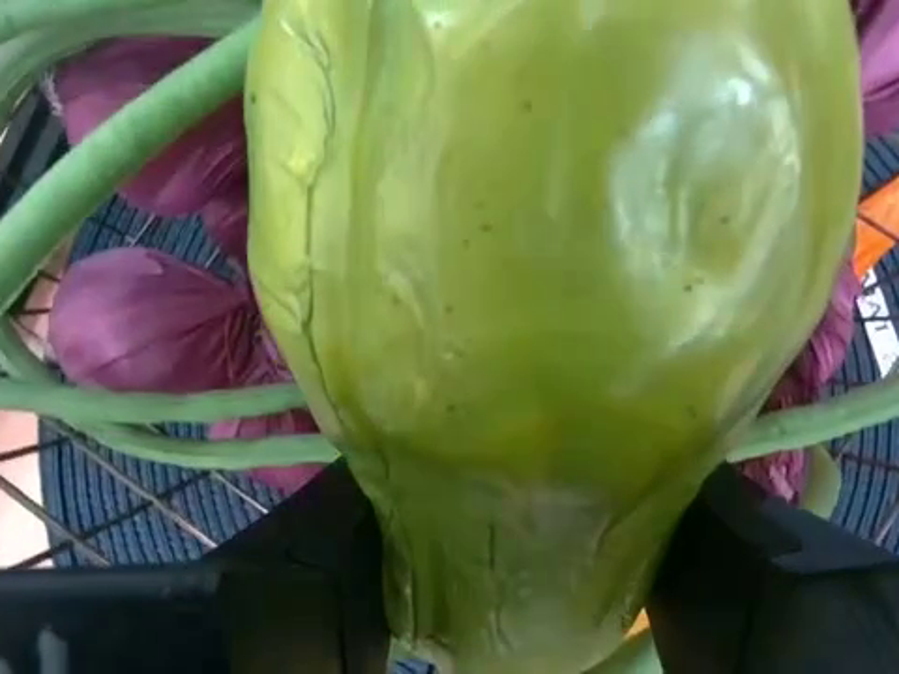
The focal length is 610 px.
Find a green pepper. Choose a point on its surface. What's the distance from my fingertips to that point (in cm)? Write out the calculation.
Where the fingertips would meet: pixel (503, 449), depth ≈ 11.0 cm
Green pepper: pixel (555, 281), depth ≈ 5.9 cm
Forward = object depth − fingertip depth = 5.9 − 11.0 = -5.1 cm
Right of the fingertips ≈ 0.0 cm
Down from the fingertips ≈ -2.5 cm
Straight-line distance = √(forward² + right² + down²) = √((-5.1)² + 0.0² + (-2.5)²) = 5.7 cm
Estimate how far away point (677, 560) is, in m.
0.08
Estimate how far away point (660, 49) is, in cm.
5.5
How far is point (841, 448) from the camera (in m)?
0.21
